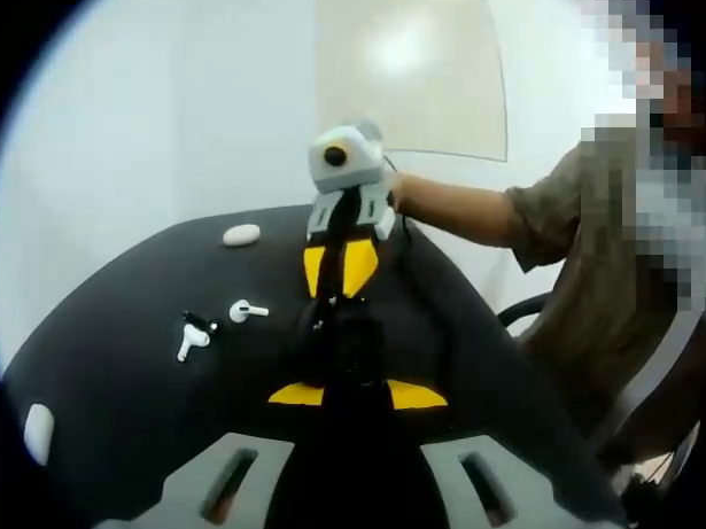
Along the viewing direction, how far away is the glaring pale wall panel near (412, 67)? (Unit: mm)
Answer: 507 mm
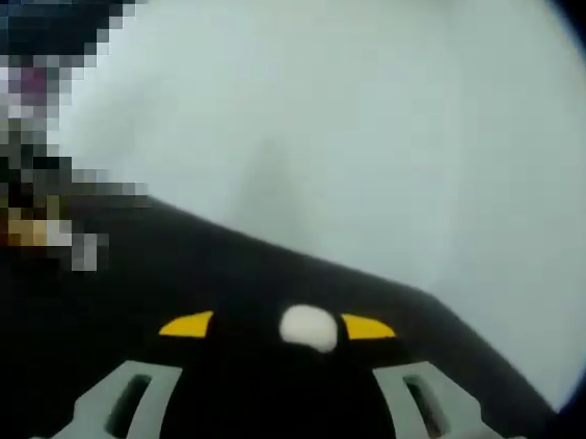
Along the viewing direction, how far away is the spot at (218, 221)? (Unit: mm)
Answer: 631 mm
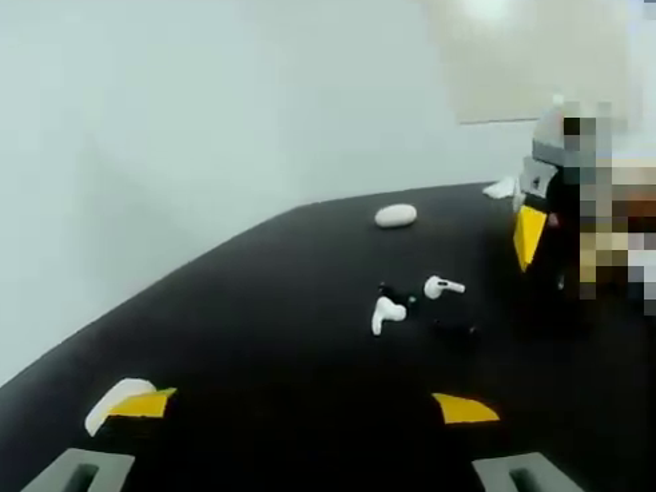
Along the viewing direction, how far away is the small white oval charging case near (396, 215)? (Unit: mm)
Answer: 402 mm
